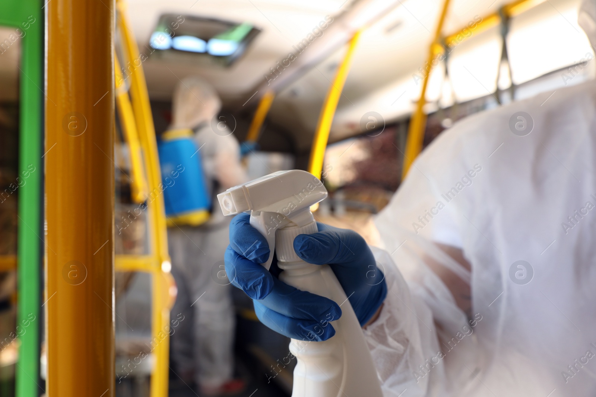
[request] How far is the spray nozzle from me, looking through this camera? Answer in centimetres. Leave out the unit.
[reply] 38.4
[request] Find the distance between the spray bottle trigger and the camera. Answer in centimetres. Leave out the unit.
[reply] 39.0
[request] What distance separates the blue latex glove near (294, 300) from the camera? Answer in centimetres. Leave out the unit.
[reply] 39.0
